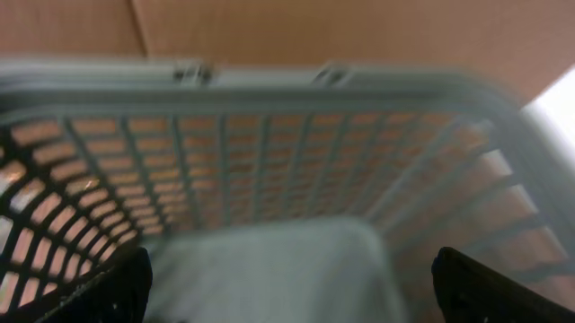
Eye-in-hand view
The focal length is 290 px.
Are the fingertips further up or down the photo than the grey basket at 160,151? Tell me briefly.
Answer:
The fingertips are further down in the photo.
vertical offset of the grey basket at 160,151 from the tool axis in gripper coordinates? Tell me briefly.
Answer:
Move 2.4cm down.
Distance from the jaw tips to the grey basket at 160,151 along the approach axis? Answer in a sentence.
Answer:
To be level with the grey basket at 160,151, the gripper must still advance 14.6cm.
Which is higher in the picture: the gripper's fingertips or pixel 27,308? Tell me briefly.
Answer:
The gripper's fingertips are higher in the picture.
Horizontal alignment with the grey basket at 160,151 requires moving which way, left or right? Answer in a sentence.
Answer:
To reach the grey basket at 160,151, the hand has to go left.
